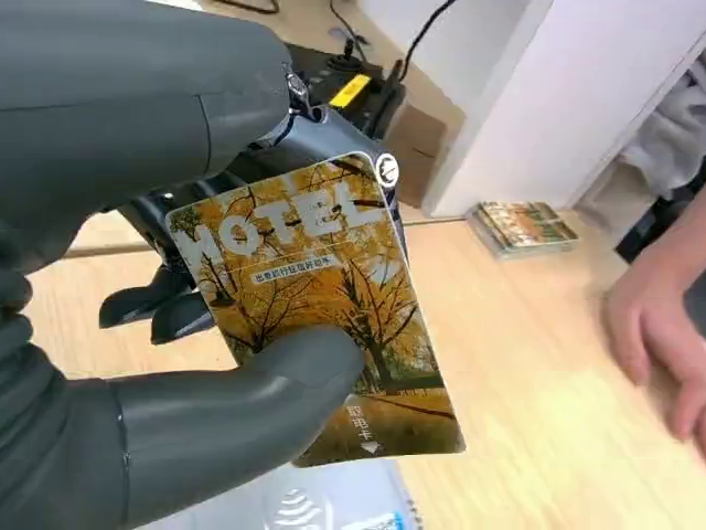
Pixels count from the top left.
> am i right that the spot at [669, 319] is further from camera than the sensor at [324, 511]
Yes.
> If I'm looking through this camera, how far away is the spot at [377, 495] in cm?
20.7
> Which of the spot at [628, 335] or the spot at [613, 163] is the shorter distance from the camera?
spot at [628, 335]
